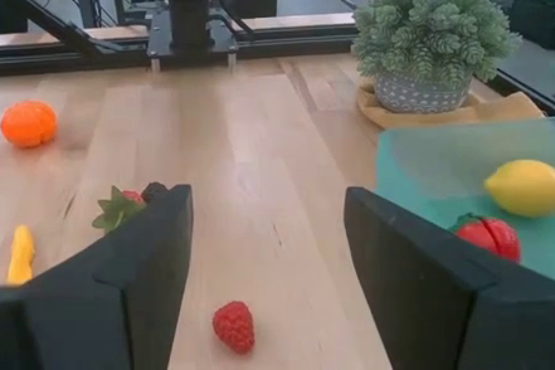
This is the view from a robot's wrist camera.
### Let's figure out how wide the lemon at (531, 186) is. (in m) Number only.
0.045

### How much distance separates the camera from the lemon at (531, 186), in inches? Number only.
11.6

